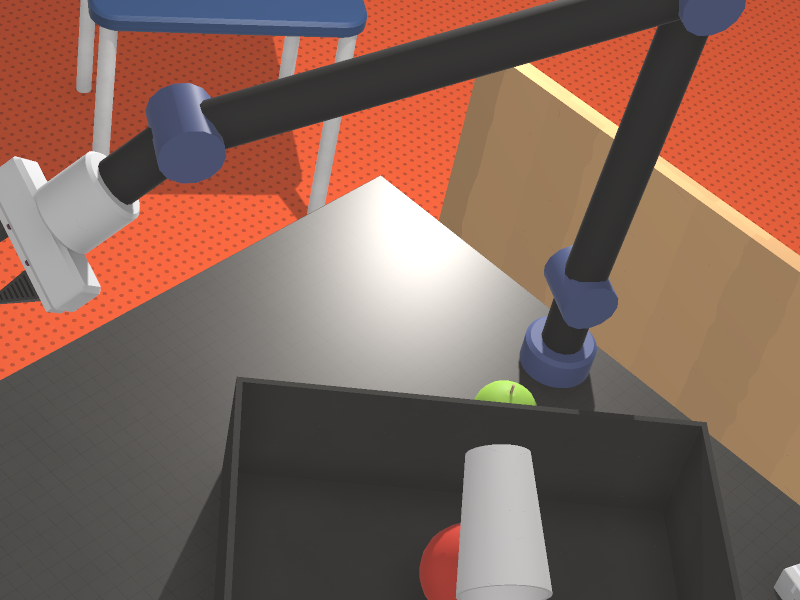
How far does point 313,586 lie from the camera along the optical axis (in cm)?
139.8

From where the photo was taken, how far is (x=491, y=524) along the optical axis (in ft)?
4.249

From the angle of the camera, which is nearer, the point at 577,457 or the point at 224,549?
the point at 224,549

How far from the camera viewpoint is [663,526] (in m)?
1.508

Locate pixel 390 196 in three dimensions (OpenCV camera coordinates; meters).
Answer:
(-0.010, -0.107, 1.762)

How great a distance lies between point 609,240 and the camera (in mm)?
1492

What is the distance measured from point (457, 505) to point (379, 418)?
0.401 feet

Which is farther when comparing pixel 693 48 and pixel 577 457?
pixel 577 457

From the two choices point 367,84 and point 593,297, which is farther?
point 593,297

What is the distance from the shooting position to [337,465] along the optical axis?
1.464 m

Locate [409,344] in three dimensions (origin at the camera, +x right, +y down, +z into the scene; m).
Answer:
(0.009, 0.042, 1.616)

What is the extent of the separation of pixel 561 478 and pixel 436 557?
175 mm

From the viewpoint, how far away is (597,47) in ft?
11.705

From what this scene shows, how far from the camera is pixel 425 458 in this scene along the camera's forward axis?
1.460 meters

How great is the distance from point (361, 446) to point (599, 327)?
495 mm

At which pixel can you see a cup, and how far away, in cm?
(501, 528), 129.2 cm

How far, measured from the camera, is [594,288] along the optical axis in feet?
4.991

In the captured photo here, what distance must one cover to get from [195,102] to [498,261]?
70.6cm
